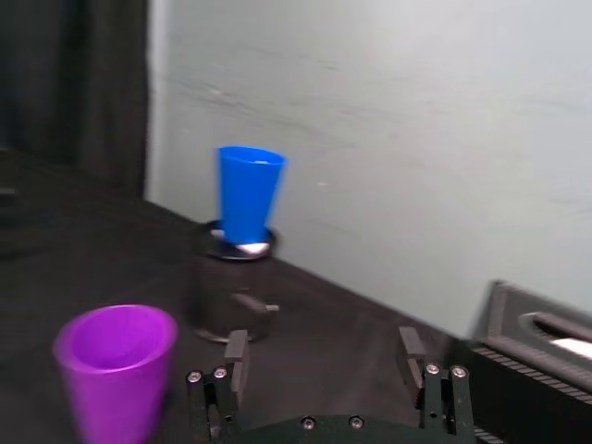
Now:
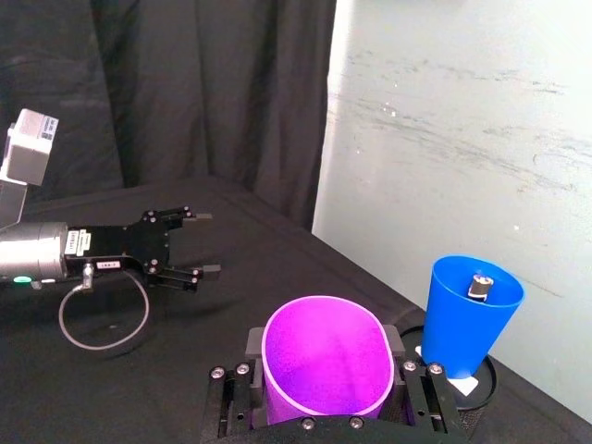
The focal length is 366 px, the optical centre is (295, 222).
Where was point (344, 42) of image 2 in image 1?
[164, 23]
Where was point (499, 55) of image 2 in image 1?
[293, 38]
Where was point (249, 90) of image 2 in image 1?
[59, 58]
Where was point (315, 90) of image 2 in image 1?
[137, 67]
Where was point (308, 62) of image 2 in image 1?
[127, 37]
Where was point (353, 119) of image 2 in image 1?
[179, 99]
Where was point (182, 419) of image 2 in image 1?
out of view
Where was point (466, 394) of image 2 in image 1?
[254, 252]
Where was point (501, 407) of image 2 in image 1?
[300, 294]
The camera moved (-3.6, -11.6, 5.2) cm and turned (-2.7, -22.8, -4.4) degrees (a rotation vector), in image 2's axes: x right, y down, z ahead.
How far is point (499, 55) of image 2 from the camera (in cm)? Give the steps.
Match in image 1: (293, 38)
Lens distortion: small
Without the rotation = (293, 38) rotated by (2.7, 22.8, 4.4) degrees = (466, 4)
Shift in y = 4 - 55 = -51 px
Pixels from centre = 4 - 222 = -218 px
Depth = (focal length * move down - pixels from centre * move ahead) / shift = (366 * (-11.6) - (-218) * 5.2) / (-51) = (-4245.6 - (-1133.6)) / (-51) = -3112 / (-51) = 61.0 cm
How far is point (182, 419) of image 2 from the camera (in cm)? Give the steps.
Match in image 1: out of view, so can't triangulate
Depth ~ 33.8 cm
